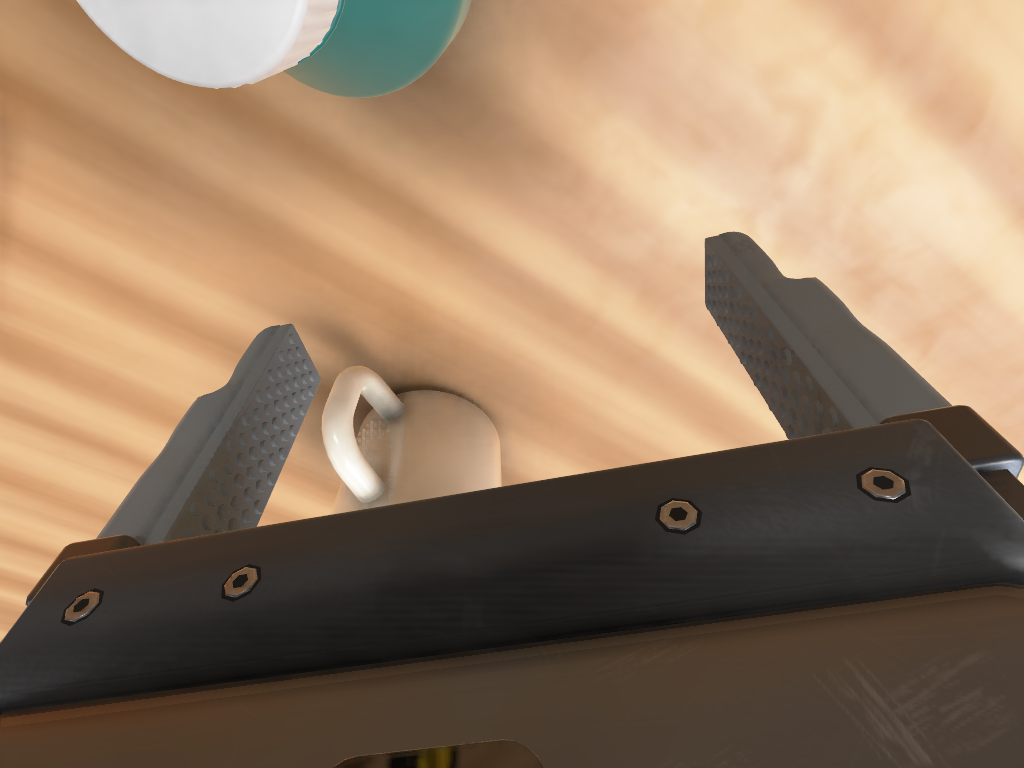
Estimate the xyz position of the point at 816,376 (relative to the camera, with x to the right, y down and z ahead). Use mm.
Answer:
(50, -1, 91)

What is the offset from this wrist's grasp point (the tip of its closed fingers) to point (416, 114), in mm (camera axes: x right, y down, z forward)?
(-30, -76, 45)

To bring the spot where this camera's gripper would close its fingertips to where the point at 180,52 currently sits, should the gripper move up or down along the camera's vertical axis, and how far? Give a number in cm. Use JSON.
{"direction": "up", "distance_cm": 1.9}

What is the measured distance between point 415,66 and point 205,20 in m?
0.070

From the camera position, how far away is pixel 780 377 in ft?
0.340

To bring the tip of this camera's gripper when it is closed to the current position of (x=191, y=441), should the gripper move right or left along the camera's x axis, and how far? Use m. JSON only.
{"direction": "left", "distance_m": 0.062}

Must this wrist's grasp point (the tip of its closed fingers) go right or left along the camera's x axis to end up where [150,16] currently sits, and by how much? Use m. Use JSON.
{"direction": "left", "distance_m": 0.037}

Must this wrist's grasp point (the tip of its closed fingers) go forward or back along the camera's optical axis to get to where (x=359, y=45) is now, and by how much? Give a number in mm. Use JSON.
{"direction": "back", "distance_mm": 51}

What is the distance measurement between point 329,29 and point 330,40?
1.8 cm

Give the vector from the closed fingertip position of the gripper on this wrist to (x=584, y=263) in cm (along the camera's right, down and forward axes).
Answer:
(3.4, -3.1, 7.9)

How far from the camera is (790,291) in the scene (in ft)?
0.361

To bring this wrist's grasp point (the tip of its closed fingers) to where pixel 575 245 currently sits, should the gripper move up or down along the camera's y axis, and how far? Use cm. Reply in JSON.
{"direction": "up", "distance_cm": 3.7}

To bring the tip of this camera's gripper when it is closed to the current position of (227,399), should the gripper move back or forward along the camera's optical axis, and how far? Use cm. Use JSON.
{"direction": "back", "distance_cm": 2.8}

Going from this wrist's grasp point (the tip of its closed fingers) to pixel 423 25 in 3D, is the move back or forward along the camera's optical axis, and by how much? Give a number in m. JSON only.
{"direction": "back", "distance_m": 0.038}

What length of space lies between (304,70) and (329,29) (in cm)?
3.7

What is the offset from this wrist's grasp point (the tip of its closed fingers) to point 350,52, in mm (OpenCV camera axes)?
(-26, -42, -50)

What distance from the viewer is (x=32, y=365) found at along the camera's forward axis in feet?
0.838

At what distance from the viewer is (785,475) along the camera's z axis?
6.0cm

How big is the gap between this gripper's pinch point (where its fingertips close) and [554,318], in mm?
98

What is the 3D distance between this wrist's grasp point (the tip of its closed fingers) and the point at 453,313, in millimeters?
95
